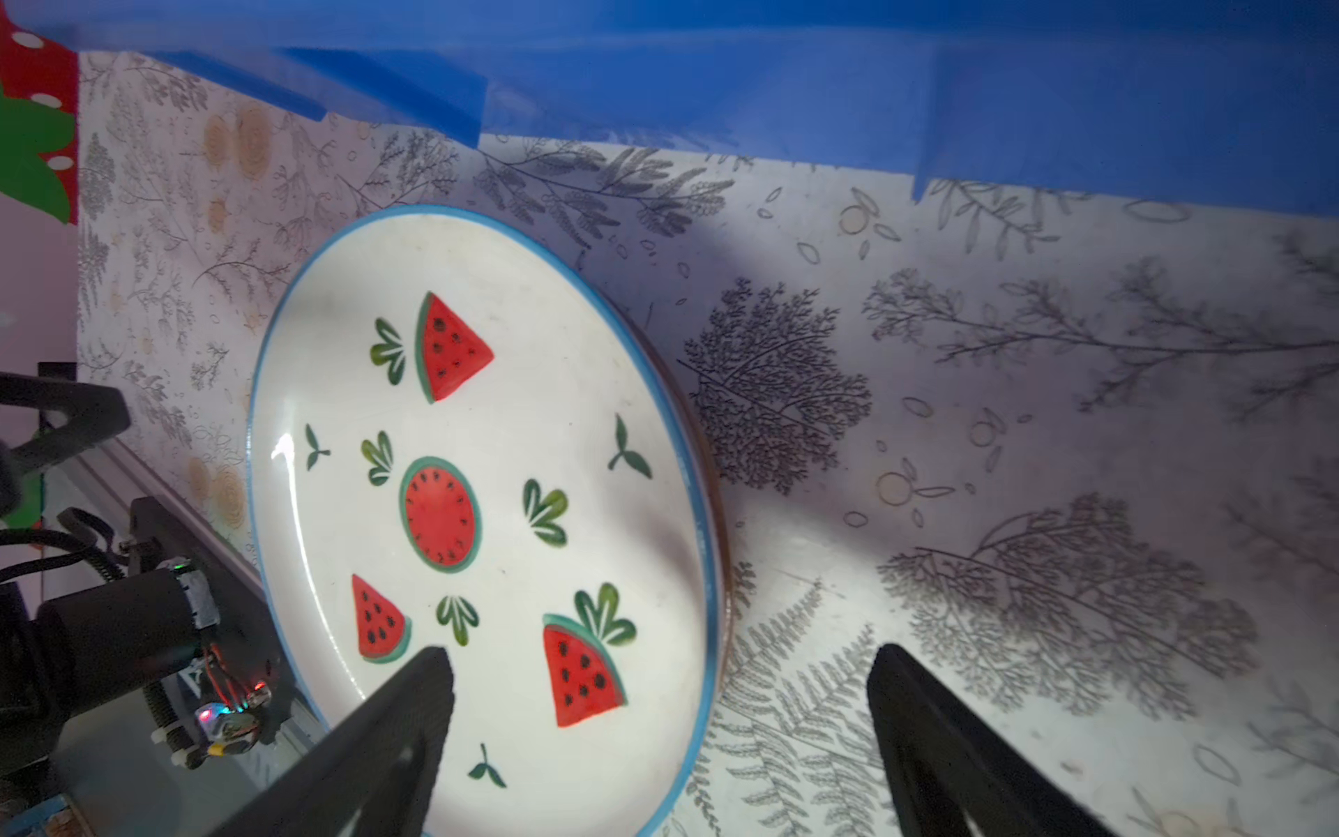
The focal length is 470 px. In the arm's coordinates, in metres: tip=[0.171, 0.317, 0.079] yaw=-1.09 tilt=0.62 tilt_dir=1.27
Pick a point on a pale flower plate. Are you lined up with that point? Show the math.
Pale flower plate: at (481, 507)
Going straight down, the gripper lands at: (704, 618)
Gap right in the image ≈ -0.083 m
Gap up in the image ≈ 0.016 m
Image right, in the arm's axes = (cos(yaw), sin(yaw)) = (cos(-1.09), sin(-1.09)) = (0.462, -0.887)
Image up, in the arm's axes = (-sin(yaw), cos(yaw)) = (0.887, 0.462)
Move = gap right · image right + gap up · image up = -0.083 · (0.462, -0.887) + 0.016 · (0.887, 0.462) = (-0.024, 0.081) m
Target = tip + move = (0.171, 0.317) + (-0.024, 0.081) = (0.147, 0.398) m
Length of the move = √((-0.024)² + 0.081²) = 0.084 m
Lined up (within 0.02 m)? 0.084 ≥ 0.02, so no
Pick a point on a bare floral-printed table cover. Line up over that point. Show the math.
Bare floral-printed table cover: at (1011, 390)
Going straight down, the gripper lands at: (704, 618)
Gap right in the image ≈ 0.069 m
Gap up in the image ≈ 0.053 m
Image right, in the arm's axes = (cos(yaw), sin(yaw)) = (cos(-1.09), sin(-1.09)) = (0.462, -0.887)
Image up, in the arm's axes = (-sin(yaw), cos(yaw)) = (0.887, 0.462)
Move = gap right · image right + gap up · image up = 0.069 · (0.462, -0.887) + 0.053 · (0.887, 0.462) = (0.079, -0.037) m
Target = tip + move = (0.171, 0.317) + (0.079, -0.037) = (0.250, 0.280) m
Length of the move = √(0.079² + (-0.037)²) = 0.087 m
Already lined up (within 0.02 m)? 0.087 ≥ 0.02, so no
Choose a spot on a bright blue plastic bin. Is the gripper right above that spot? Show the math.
Bright blue plastic bin: at (1160, 100)
Going straight down, the gripper lands at: (704, 618)
Gap right in the image ≈ 0.076 m
Gap up in the image ≈ 0.091 m
Image right, in the arm's axes = (cos(yaw), sin(yaw)) = (cos(-1.09), sin(-1.09)) = (0.462, -0.887)
Image up, in the arm's axes = (-sin(yaw), cos(yaw)) = (0.887, 0.462)
Move = gap right · image right + gap up · image up = 0.076 · (0.462, -0.887) + 0.091 · (0.887, 0.462) = (0.116, -0.025) m
Target = tip + move = (0.171, 0.317) + (0.116, -0.025) = (0.287, 0.292) m
Length of the move = √(0.116² + (-0.025)²) = 0.119 m
Lined up (within 0.02 m)? 0.119 ≥ 0.02, so no
